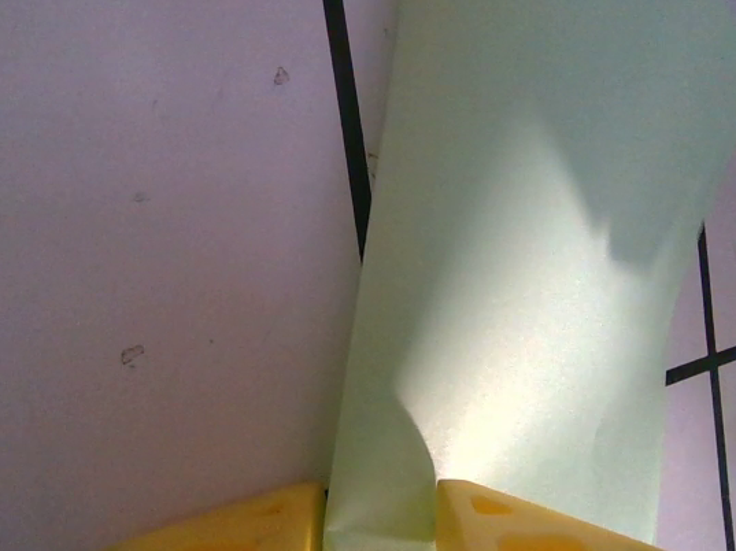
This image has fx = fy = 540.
tool tip to the paper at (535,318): 5 centimetres
